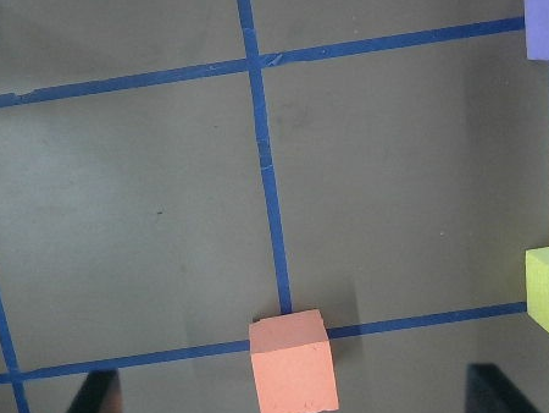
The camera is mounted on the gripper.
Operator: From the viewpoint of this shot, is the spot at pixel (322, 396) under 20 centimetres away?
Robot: No
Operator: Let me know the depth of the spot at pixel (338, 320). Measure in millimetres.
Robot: About 501 millimetres.
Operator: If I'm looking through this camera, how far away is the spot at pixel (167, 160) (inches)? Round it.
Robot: About 18 inches.
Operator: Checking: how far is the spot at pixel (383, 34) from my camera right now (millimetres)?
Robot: Roughly 439 millimetres from the viewpoint.
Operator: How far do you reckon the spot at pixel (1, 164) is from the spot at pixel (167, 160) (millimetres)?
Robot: Around 135 millimetres.
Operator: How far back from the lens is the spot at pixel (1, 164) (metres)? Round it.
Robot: 0.45 metres or so.
